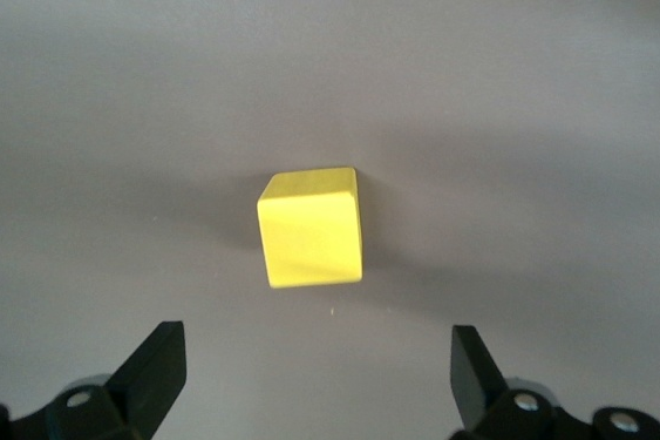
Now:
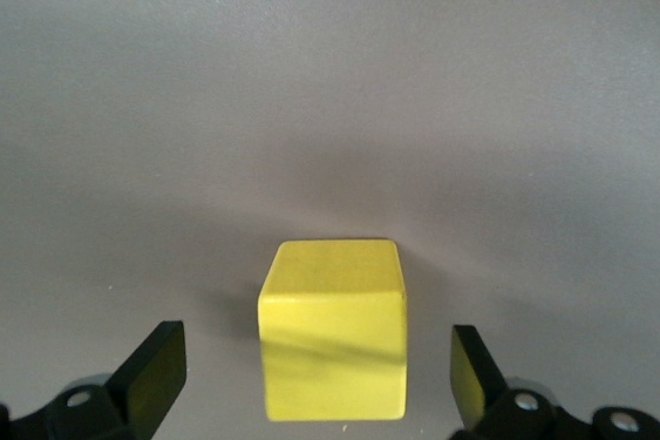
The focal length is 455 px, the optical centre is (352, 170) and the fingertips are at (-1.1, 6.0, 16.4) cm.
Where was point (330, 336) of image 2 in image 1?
[306, 219]
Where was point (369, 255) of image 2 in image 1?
[333, 175]
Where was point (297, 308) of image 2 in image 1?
[283, 204]
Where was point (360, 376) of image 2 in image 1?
[329, 246]
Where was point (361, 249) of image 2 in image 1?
[328, 172]
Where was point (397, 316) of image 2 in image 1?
[351, 205]
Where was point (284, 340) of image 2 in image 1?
[276, 226]
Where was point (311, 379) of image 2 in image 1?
[296, 252]
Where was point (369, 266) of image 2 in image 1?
[332, 180]
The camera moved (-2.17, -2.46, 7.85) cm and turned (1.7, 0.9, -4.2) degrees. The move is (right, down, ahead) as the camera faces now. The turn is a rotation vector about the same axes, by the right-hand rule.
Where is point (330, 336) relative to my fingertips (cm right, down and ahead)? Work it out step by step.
Same point in image 1: (306, 219)
Lens distortion: small
Corrected for the turn = (306, 219) rotated by (-1.7, -0.9, 4.2) degrees = (295, 229)
Parallax in y = 229 − 336 = -107 px
Pixels from centre = 229 − 170 = 59 px
Depth = (focal length × move down − pixels from centre × move ahead) / parallax = (455 × (-2.46) − 59 × 7.85) / (-107) = (-1119.3 − 463.15) / (-107) = -1582.45 / (-107) = 14.8 cm
Right of the camera = (x − centre x) × depth / focal length = (330 − 352) × 14.8 / 455 = -0.7 cm
Down from the camera = (y − centre y) × depth / focal length = (336 − 170) × 14.8 / 455 = 5.4 cm
Offset = (right, down, depth) − fingertips = (-0.7, 5.4, 14.8) − (-1.1, 6.0, 16.4) = (0.4, -0.6, -1.6) cm
Would the fingertips close on that exact spot? yes
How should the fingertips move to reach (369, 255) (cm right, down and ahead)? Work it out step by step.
Same point in image 1: (333, 175)
Lens distortion: small
Corrected for the turn = (333, 175) rotated by (-1.7, -0.9, 4.2) degrees = (325, 187)
Parallax in y = 187 − 255 = -68 px
Pixels from centre = 187 − 170 = 17 px
Depth = (focal length × move down − pixels from centre × move ahead) / parallax = (455 × (-2.46) − 17 × 7.85) / (-68) = (-1119.3 − 133.45) / (-68) = -1252.75 / (-68) = 18.4 cm
Right of the camera = (x − centre x) × depth / focal length = (369 − 352) × 18.4 / 455 = 0.7 cm
Down from the camera = (y − centre y) × depth / focal length = (255 − 170) × 18.4 / 455 = 3.4 cm
Offset = (right, down, depth) − fingertips = (0.7, 3.4, 18.4) − (-1.1, 6.0, 16.4) = (1.8, -2.6, 2.0) cm
Would the fingertips close on that exact spot? no
